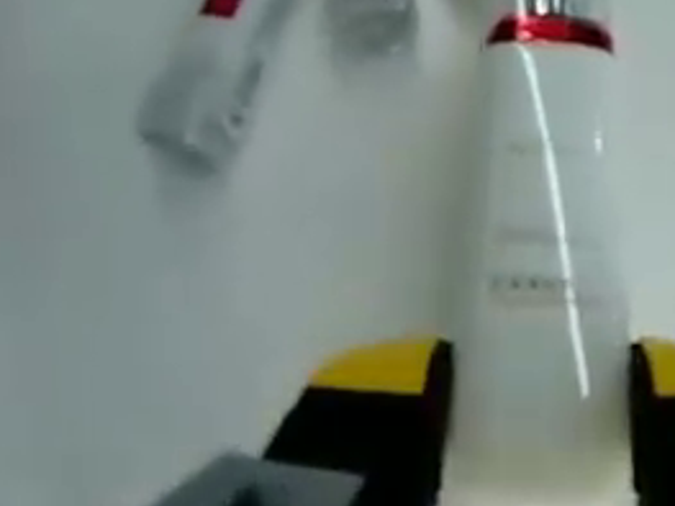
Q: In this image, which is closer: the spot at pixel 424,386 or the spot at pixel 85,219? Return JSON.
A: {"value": "spot at pixel 424,386"}
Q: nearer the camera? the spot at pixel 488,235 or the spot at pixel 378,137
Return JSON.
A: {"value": "spot at pixel 488,235"}
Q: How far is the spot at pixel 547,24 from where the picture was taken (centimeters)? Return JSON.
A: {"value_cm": 12.4}
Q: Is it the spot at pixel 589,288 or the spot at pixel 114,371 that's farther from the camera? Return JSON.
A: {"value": "spot at pixel 114,371"}
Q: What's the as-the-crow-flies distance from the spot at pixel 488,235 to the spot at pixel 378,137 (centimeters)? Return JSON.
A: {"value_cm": 7.1}
